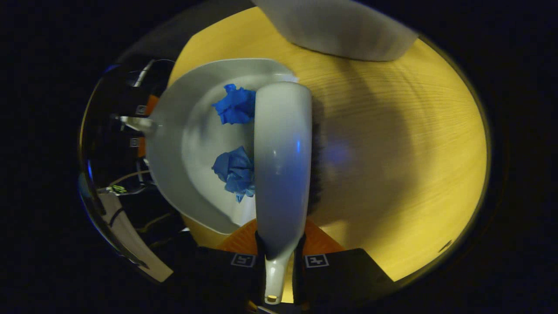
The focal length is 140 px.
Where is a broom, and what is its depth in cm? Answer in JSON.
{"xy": [282, 148], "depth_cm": 7.9}
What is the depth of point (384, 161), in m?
0.100
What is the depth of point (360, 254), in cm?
5.6
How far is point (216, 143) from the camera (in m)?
0.156
